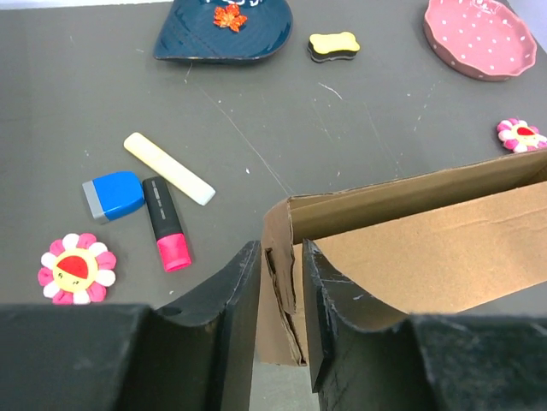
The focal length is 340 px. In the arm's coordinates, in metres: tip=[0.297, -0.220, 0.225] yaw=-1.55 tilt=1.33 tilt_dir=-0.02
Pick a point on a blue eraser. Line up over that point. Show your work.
Blue eraser: pixel (114, 194)
Where the gripper would land: (277, 254)
Error right in the picture ≈ -0.140 m
Error up in the picture ≈ 0.110 m
Picture right, in the arm's axes = (cos(yaw), sin(yaw)) = (cos(-1.55), sin(-1.55)) = (0.021, -1.000)
Picture up, in the arm's axes = (-sin(yaw), cos(yaw)) = (1.000, 0.021)
Move = error right × picture right + error up × picture up = -0.140 × (0.021, -1.000) + 0.110 × (1.000, 0.021) = (0.107, 0.142) m
Target = tip + move = (0.297, -0.220) + (0.107, 0.142) = (0.404, -0.078) m
Distance to move = √(0.107² + 0.142²) = 0.178 m
Lined up before moving (within 0.02 m)? 0.178 ≥ 0.02, so no
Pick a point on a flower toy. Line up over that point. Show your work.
Flower toy: pixel (74, 276)
Where the gripper would land: (277, 254)
Error right in the picture ≈ -0.159 m
Error up in the picture ≈ 0.026 m (as if seen from straight overhead; perspective puts the point's pixel below the landing spot)
Picture right, in the arm's axes = (cos(yaw), sin(yaw)) = (cos(-1.55), sin(-1.55)) = (0.021, -1.000)
Picture up, in the arm's axes = (-sin(yaw), cos(yaw)) = (1.000, 0.021)
Move = error right × picture right + error up × picture up = -0.159 × (0.021, -1.000) + 0.026 × (1.000, 0.021) = (0.023, 0.160) m
Target = tip + move = (0.297, -0.220) + (0.023, 0.160) = (0.320, -0.060) m
Distance to move = √(0.023² + 0.160²) = 0.162 m
Lined up before moving (within 0.02 m)? 0.162 ≥ 0.02, so no
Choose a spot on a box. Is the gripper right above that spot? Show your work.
Box: pixel (450, 240)
Where the gripper would land: (277, 254)
Error right in the picture ≈ 0.107 m
Error up in the picture ≈ 0.021 m
Picture right, in the arm's axes = (cos(yaw), sin(yaw)) = (cos(-1.55), sin(-1.55)) = (0.021, -1.000)
Picture up, in the arm's axes = (-sin(yaw), cos(yaw)) = (1.000, 0.021)
Move = error right × picture right + error up × picture up = 0.107 × (0.021, -1.000) + 0.021 × (1.000, 0.021) = (0.023, -0.107) m
Target = tip + move = (0.297, -0.220) + (0.023, -0.107) = (0.320, -0.327) m
Distance to move = √(0.023² + (-0.107)²) = 0.109 m
Lined up (within 0.02 m)? 0.109 ≥ 0.02, so no
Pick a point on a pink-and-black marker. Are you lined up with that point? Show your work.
Pink-and-black marker: pixel (166, 223)
Where the gripper would land: (277, 254)
Error right in the picture ≈ -0.086 m
Error up in the picture ≈ 0.086 m
Picture right, in the arm's axes = (cos(yaw), sin(yaw)) = (cos(-1.55), sin(-1.55)) = (0.021, -1.000)
Picture up, in the arm's axes = (-sin(yaw), cos(yaw)) = (1.000, 0.021)
Move = error right × picture right + error up × picture up = -0.086 × (0.021, -1.000) + 0.086 × (1.000, 0.021) = (0.084, 0.088) m
Target = tip + move = (0.297, -0.220) + (0.084, 0.088) = (0.381, -0.132) m
Distance to move = √(0.084² + 0.088²) = 0.122 m
Lined up (within 0.02 m)? 0.122 ≥ 0.02, so no
